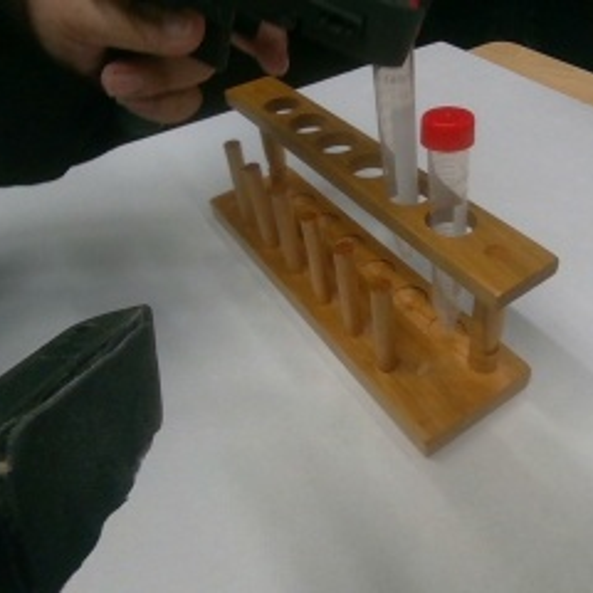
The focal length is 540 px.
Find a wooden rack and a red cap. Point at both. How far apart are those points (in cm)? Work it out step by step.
Wooden rack: at (441, 374), depth ≈ 26.4 cm
Red cap: at (448, 122), depth ≈ 20.3 cm
Offset in the image plane ≈ 10.4 cm
Depth offset = 26.4 − 20.3 = 6.1 cm
Total distance = √(offset in the image plane² + depth offset²) = √(10.4² + 6.1²) = 12.1 cm
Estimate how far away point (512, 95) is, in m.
0.505
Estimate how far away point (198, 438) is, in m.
0.263
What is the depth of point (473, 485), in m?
0.238
